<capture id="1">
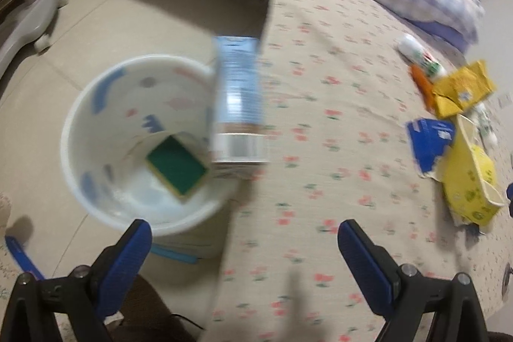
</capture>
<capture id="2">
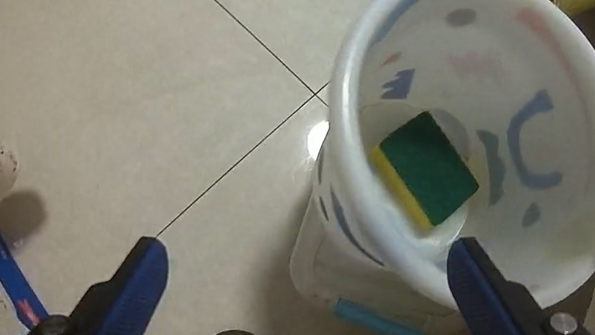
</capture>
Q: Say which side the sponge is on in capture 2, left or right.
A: right
